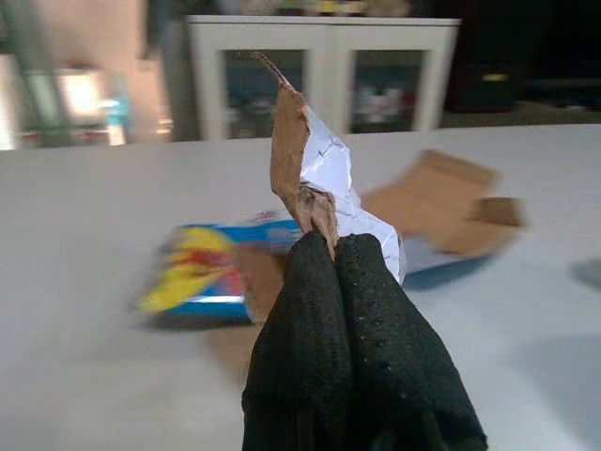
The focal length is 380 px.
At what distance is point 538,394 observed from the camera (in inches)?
8.39

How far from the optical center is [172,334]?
0.796 feet

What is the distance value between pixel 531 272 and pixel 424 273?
0.09 m

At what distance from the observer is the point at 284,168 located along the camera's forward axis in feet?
0.41

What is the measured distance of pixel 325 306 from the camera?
66 mm

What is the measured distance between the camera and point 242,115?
111.7cm

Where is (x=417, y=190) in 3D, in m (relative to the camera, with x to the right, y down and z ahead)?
(0.123, -0.042, 0.427)

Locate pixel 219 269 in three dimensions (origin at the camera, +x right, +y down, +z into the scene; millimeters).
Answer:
(-56, 27, 248)

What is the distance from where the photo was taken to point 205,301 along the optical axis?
229 mm

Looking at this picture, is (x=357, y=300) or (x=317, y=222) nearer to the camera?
(x=357, y=300)

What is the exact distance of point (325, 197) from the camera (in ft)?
0.40

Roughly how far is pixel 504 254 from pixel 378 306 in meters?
0.31

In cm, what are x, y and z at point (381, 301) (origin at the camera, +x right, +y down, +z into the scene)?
(1.3, 1.3, 6.8)

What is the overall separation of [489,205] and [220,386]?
0.29 meters

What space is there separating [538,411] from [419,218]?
20.5 centimetres

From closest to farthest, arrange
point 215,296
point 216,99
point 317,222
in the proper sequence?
point 317,222 < point 215,296 < point 216,99

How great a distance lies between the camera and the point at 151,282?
0.29 m

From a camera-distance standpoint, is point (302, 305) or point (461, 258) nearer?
point (302, 305)

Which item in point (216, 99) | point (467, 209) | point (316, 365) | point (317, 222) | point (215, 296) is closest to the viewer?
point (316, 365)

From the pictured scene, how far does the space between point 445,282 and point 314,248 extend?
0.786 ft

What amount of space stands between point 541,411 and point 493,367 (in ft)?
0.10

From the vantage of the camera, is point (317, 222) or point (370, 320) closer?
point (370, 320)

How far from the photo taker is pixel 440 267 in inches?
12.39
